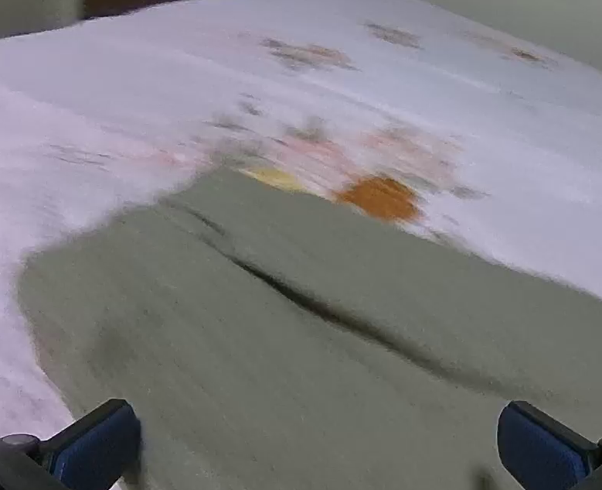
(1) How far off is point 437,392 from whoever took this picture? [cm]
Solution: Looks like 22.1 cm.
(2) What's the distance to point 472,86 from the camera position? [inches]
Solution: Depth: 26.8 in.
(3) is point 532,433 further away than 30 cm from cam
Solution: Nope
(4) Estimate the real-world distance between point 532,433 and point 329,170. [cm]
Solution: Looks like 30.7 cm.
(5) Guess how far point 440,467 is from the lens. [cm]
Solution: Estimated at 19.1 cm.
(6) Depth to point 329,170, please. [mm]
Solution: I'd say 406 mm.
